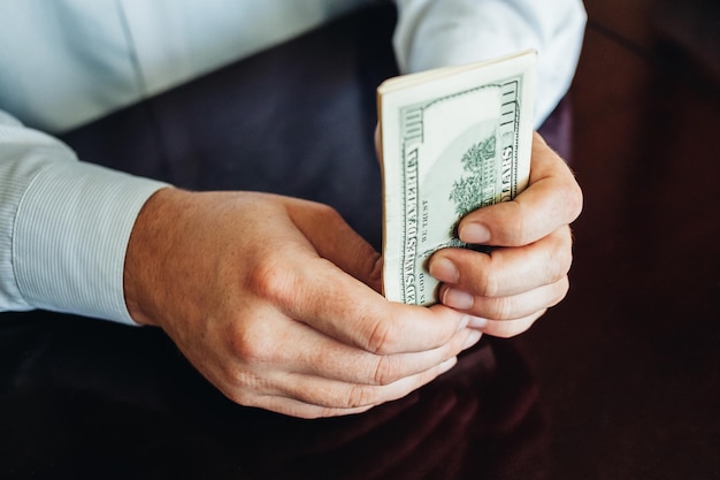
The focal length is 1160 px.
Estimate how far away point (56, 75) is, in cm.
73.5
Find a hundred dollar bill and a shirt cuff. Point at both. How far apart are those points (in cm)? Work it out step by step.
Hundred dollar bill: at (449, 159), depth: about 48.8 cm
Shirt cuff: at (77, 238), depth: about 57.2 cm
Difference in the image plane: about 18.0 cm
Depth difference = 57.2 - 48.8 = 8.4 cm
Distance = sqrt(difference in the image plane^2 + depth difference^2) = sqrt(18.0^2 + 8.4^2) = 19.9 cm
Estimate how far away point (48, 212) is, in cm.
57.8
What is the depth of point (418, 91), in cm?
45.3
